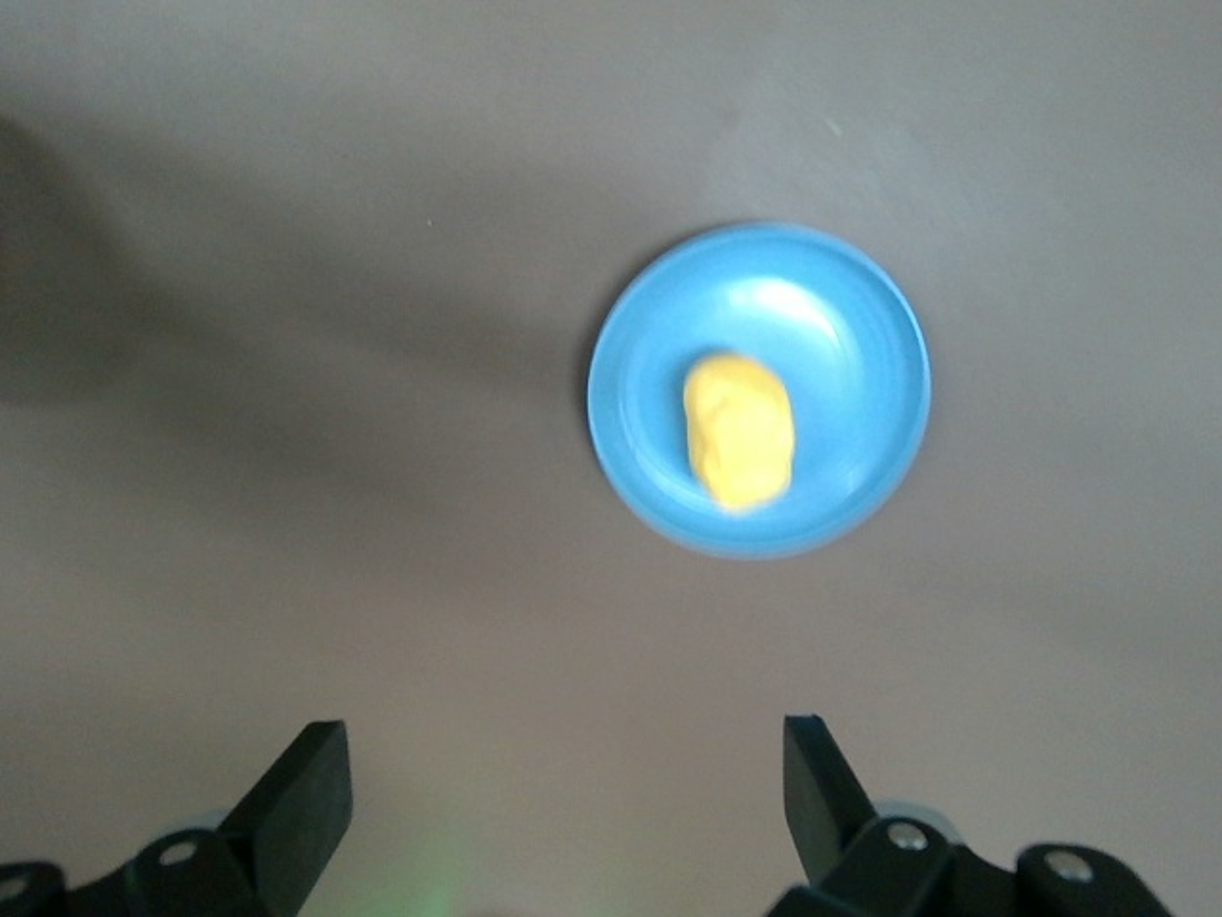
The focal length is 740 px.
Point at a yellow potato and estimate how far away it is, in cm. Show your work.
Pixel: (736, 402)
Endpoints: (733, 354), (748, 508)
Span in the image = √((748 − 733)² + (508 − 354)²) = 155 px
Physical span ≈ 8.8 cm
Distance from the camera = focal length × physical span ÷ span in the image = 740 × 8.8 ÷ 155 = 42.0 cm
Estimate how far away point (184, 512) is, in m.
0.50
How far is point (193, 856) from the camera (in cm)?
10.2
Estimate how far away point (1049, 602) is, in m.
0.49
